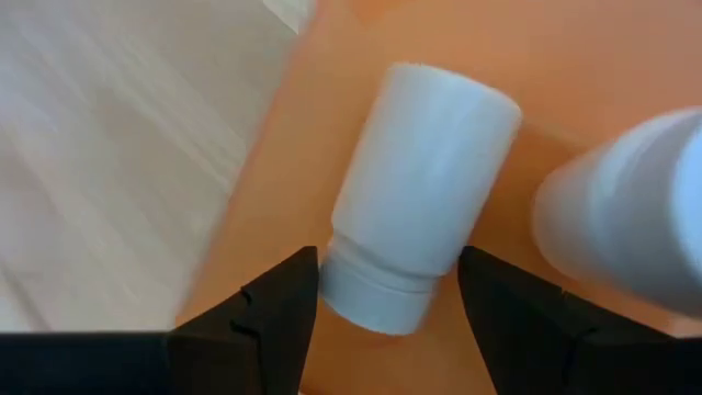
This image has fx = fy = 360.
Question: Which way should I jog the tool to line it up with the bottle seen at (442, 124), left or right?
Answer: right

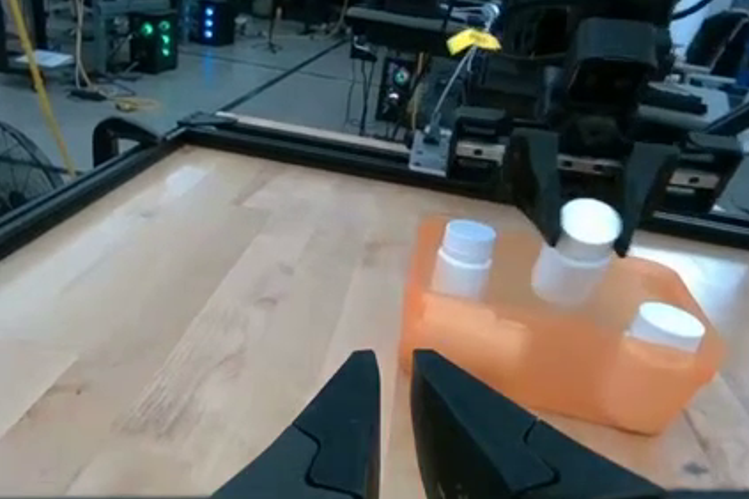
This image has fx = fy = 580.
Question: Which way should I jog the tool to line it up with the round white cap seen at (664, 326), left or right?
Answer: right

